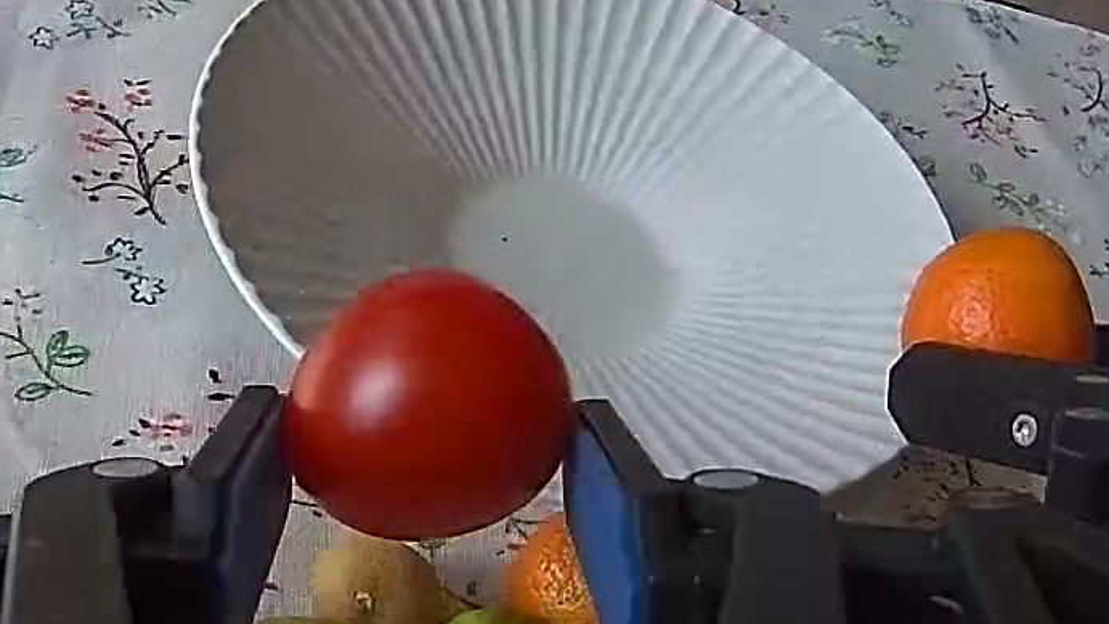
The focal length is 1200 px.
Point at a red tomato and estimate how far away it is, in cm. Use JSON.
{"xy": [429, 413], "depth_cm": 13.6}
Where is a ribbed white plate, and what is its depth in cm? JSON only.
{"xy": [572, 130], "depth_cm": 36.2}
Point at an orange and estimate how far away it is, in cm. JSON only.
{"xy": [1000, 291], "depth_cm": 19.6}
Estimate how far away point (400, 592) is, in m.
0.230
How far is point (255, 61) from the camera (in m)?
0.314
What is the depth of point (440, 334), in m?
0.140
